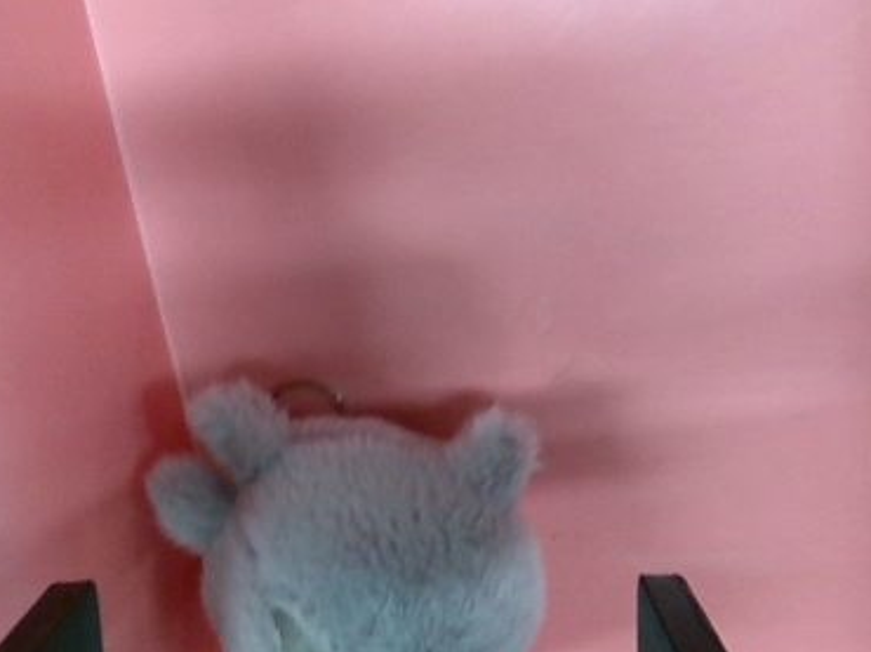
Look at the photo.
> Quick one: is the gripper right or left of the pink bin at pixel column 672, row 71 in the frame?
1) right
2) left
2) left
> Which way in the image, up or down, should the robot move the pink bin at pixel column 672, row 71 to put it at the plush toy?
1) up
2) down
2) down
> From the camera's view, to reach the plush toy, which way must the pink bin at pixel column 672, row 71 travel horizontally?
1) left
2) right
1) left
